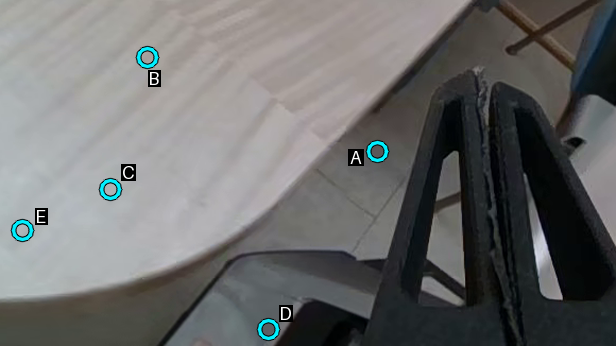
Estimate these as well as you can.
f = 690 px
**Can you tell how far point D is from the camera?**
33.6 in.

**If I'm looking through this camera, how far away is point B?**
About 14.0 in from the camera.

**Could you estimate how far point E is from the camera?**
It's about 11.7 in away.

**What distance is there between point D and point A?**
Best guess: 22.3 in.

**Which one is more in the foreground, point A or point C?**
Point C sits closer.

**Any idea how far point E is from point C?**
That's roughly 1.5 in.

